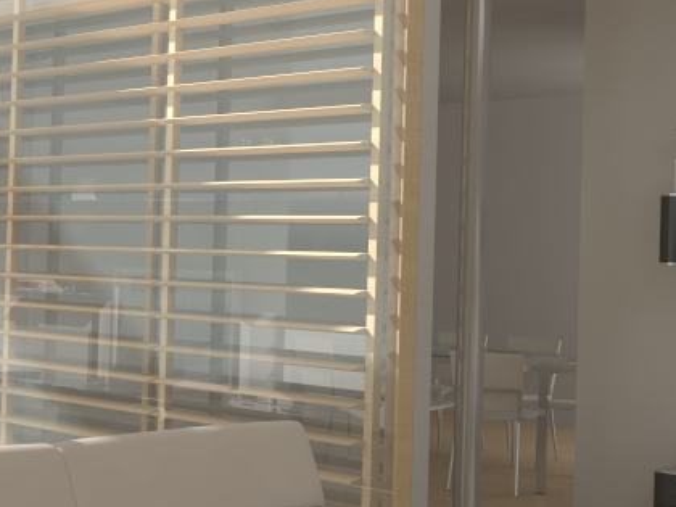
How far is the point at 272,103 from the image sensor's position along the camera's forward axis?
538 cm

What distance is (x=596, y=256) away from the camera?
6.74m

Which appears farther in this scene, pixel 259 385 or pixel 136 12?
pixel 259 385

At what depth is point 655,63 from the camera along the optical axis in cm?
652

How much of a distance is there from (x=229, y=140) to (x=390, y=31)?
97 centimetres

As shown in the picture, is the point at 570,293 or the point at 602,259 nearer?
the point at 602,259

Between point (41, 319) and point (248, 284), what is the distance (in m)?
0.88

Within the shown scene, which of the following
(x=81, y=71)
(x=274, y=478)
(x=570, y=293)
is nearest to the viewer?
(x=274, y=478)

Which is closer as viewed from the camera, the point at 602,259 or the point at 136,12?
the point at 136,12

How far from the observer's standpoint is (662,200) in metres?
6.13

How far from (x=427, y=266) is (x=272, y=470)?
191cm

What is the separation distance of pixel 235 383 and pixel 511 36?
3.99 m

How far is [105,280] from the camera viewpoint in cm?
488

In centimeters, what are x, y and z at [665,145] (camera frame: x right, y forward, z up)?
(151, 647, 50)

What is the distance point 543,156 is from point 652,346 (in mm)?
5394

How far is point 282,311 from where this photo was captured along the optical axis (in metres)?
5.43

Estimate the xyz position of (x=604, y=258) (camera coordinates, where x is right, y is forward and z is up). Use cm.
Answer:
(126, 671, -2)

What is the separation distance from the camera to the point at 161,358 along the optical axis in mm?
5044

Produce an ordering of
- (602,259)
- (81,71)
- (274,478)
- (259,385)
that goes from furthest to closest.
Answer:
(602,259) > (259,385) > (81,71) > (274,478)

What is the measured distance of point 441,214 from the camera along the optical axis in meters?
12.5

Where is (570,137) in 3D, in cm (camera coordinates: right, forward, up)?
(190, 1155, 95)

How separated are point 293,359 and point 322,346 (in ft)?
0.51

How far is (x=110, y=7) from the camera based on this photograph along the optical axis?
4863 mm
